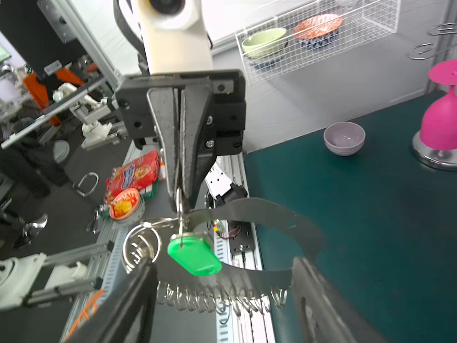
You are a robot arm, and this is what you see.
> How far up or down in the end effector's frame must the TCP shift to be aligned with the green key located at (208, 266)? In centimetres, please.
down: 3.0 centimetres
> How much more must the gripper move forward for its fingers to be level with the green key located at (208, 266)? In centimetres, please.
2.3 centimetres
